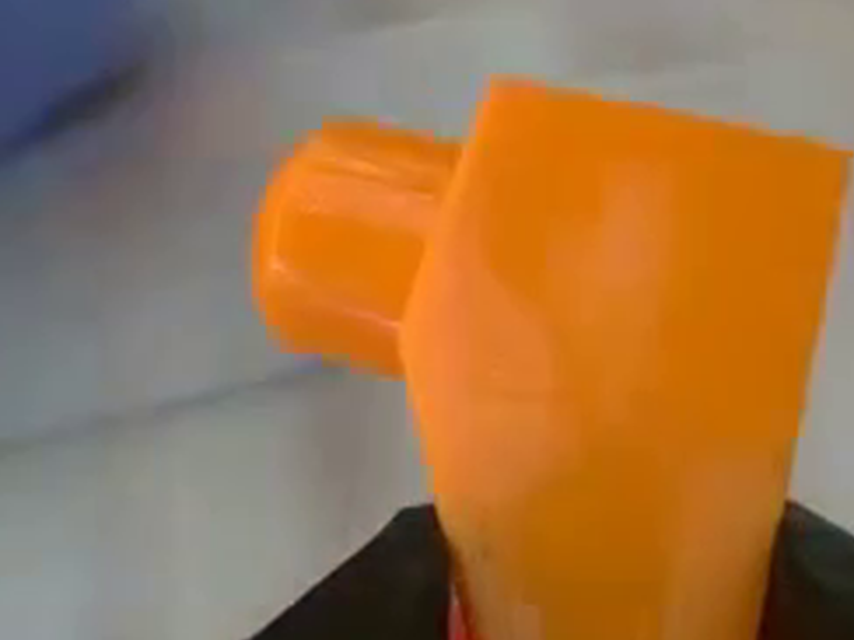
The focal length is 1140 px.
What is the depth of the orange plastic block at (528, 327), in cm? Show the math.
Physical size ≈ 4.9 cm
Edge pixels: (469, 623), (575, 95)
Size in pixels = √((575 − 469)² + (623 − 95)²) = 539 px
Distance = focal length × physical size / size in pixels = 1140 × 4.9 / 539 = 10.4 cm
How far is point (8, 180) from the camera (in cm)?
23.3
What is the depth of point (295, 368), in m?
0.211
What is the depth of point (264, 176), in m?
0.224
